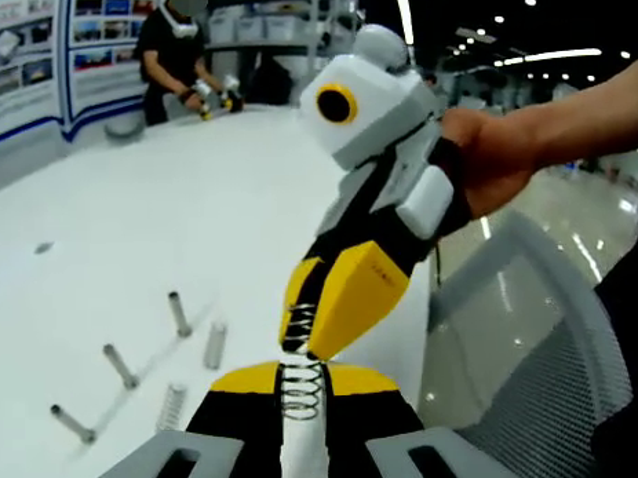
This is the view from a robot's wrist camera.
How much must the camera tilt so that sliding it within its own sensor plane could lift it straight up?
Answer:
33 degrees
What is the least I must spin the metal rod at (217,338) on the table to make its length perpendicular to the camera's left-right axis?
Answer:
8 degrees
